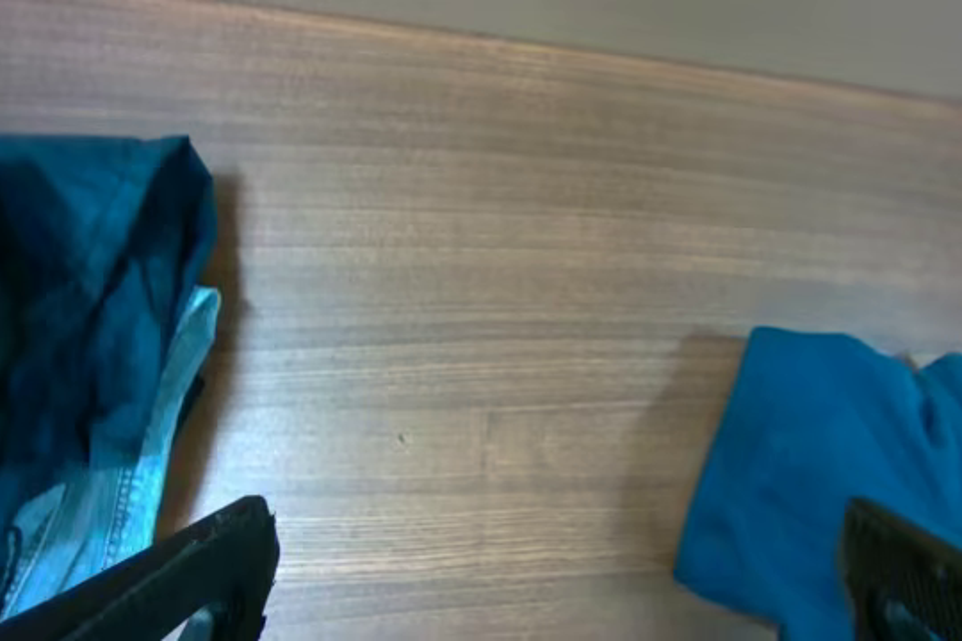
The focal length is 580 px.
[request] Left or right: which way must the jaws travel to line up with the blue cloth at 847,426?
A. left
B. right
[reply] B
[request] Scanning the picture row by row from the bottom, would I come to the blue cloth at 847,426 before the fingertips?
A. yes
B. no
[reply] B
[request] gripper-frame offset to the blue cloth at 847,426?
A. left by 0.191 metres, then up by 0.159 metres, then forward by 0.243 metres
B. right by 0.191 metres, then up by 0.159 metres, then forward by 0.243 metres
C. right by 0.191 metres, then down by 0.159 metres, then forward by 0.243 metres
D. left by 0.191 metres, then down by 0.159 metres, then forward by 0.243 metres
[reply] C
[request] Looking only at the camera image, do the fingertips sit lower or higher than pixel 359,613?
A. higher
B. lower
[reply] A
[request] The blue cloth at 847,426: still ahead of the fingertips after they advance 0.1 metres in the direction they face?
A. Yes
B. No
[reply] A
